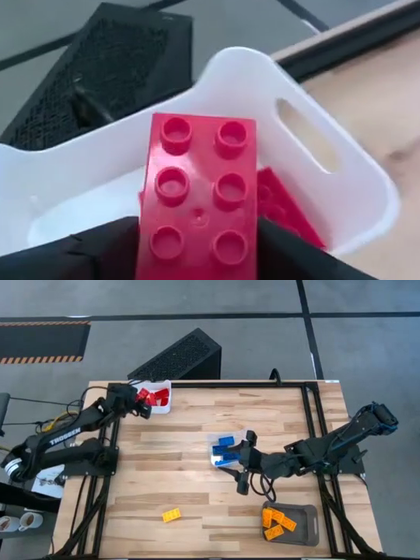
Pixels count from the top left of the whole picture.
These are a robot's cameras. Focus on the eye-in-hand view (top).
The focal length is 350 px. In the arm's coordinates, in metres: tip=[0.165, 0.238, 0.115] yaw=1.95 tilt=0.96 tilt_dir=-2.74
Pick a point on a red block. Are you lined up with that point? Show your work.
Red block: at (198, 234)
Where the gripper would land if lowered vertically: (192, 233)
Offset right in the image ≈ 0.001 m
Offset up in the image ≈ -0.007 m
Image right, in the arm's axes = (cos(yaw), sin(yaw)) = (cos(1.95), sin(1.95)) = (-0.370, 0.929)
Image up, in the arm's axes = (-sin(yaw), cos(yaw)) = (-0.929, -0.370)
Move = offset right × image right + offset up × image up = 0.001 × (-0.370, 0.929) + (-0.007) × (-0.929, -0.370) = (0.006, 0.004) m
Target = tip + move = (0.165, 0.238) + (0.006, 0.004) = (0.171, 0.242) m
Length of the move = √(0.006² + 0.004²) = 0.007 m
Lined up (within 0.02 m)? 0.007 < 0.02, so yes
